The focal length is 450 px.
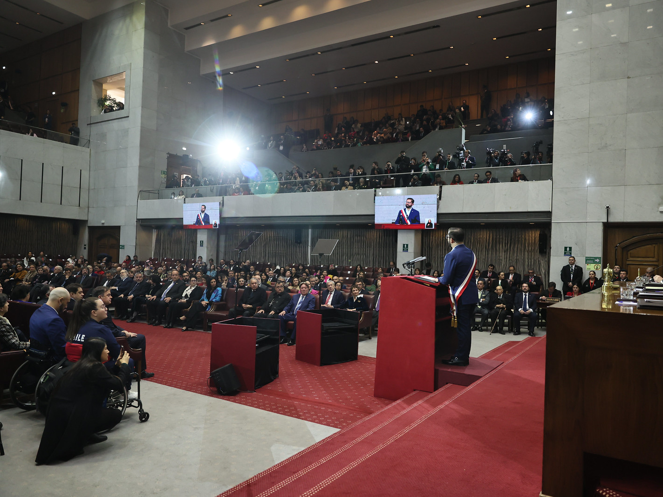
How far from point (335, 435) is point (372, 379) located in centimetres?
261

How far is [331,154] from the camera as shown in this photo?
60.6ft

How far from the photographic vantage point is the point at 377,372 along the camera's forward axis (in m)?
4.40

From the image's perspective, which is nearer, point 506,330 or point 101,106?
point 506,330

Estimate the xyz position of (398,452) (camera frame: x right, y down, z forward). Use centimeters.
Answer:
(36, 111, 243)

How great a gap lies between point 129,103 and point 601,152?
1786cm

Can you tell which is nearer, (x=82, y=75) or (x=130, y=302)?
(x=130, y=302)

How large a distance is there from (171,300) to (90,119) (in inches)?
581

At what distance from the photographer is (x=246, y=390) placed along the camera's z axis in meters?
5.17

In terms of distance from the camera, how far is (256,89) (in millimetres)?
23467

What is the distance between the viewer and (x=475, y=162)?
1306 centimetres

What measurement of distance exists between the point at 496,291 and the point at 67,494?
8.45 metres

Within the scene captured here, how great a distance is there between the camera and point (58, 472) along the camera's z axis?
311cm

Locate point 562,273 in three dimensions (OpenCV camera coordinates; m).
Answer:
(5.38, 0.58, 10.34)

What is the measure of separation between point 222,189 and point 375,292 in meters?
9.54

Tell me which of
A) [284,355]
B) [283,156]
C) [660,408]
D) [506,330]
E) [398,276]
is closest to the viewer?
[660,408]

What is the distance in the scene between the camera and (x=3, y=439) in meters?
3.67

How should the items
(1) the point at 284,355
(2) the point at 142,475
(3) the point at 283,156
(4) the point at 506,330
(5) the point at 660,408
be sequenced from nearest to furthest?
(5) the point at 660,408, (2) the point at 142,475, (1) the point at 284,355, (4) the point at 506,330, (3) the point at 283,156

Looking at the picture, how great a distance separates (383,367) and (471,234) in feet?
33.3

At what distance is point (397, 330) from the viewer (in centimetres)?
425

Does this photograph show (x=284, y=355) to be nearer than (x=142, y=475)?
No

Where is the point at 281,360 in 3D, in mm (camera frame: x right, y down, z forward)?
(-750, 1675, 6722)

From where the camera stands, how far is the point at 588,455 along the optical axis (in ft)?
5.62
